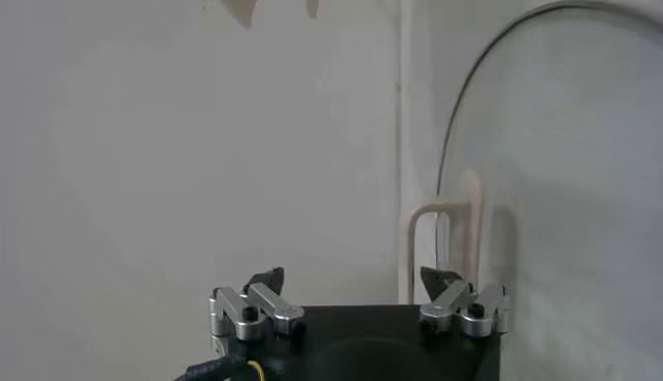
Quick one: depth of the point at (x=119, y=334) (m)? Digits only. -> 0.620
How distant is the point at (x=347, y=317) from the point at (x=264, y=198) (m)? Digits only. -> 0.446
Estimate how far from the lens the point at (x=507, y=38) is. Use m. Digits only. -> 0.210
0.2 m: is the point at (x=347, y=317) farther than that from the camera? -> No.
Find the distance between the point at (x=264, y=198) and the camera. Use m. Digits only. -> 0.589
Depth estimate for the point at (x=603, y=358), please. Use m. Digits only. -> 0.141
Give the depth of the point at (x=164, y=157) relative to the camera. Use m. Digits only. -> 0.577
